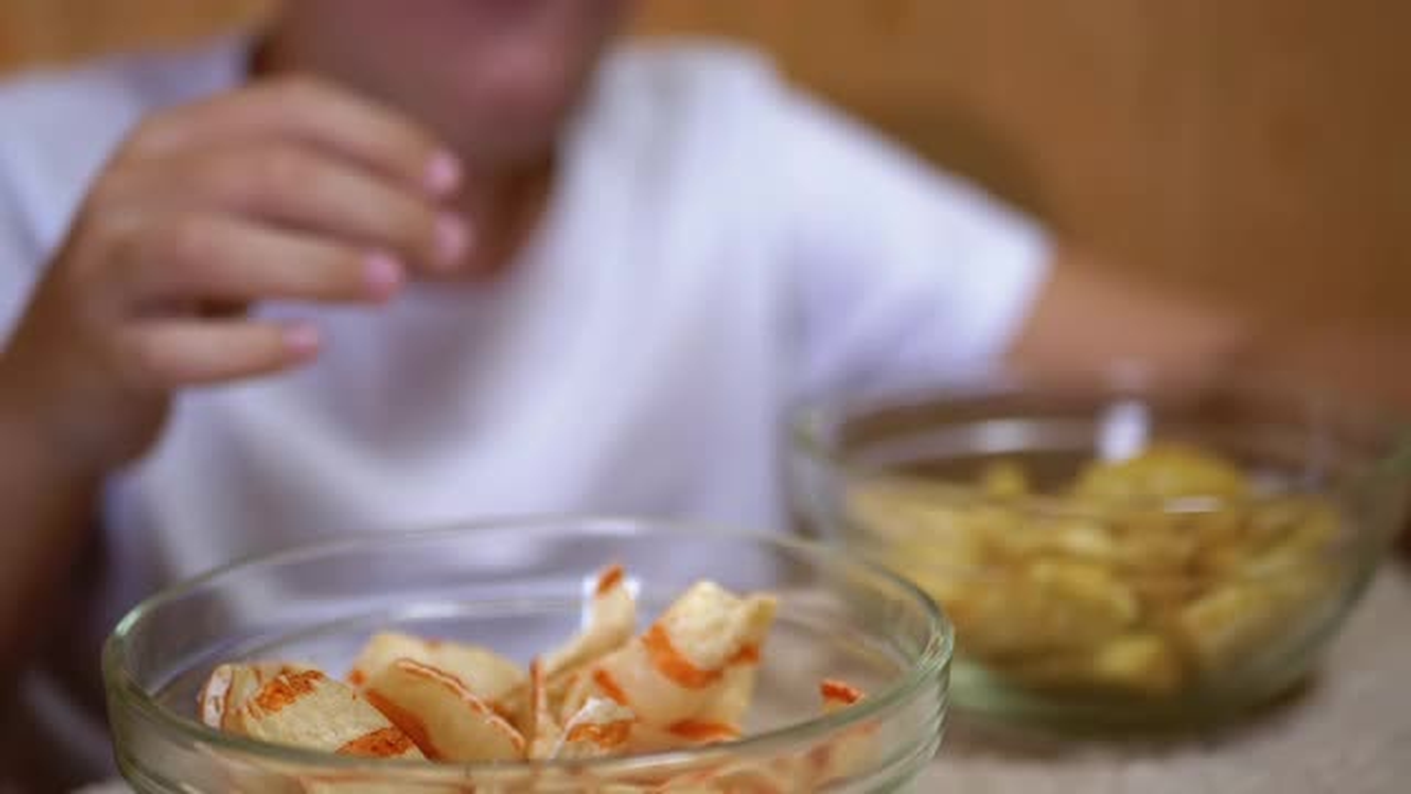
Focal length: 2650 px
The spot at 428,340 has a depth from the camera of 102.1 cm.
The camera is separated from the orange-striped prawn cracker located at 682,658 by 58.2 cm.
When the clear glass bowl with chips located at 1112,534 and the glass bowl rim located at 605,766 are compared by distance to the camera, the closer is the glass bowl rim.
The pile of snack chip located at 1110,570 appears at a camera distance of 68.4 cm.
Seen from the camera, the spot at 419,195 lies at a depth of 78.8 cm.
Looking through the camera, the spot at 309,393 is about 100.3 cm away.
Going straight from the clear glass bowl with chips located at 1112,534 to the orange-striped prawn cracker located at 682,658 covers 15.5 cm.
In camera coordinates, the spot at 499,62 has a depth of 100.5 cm.
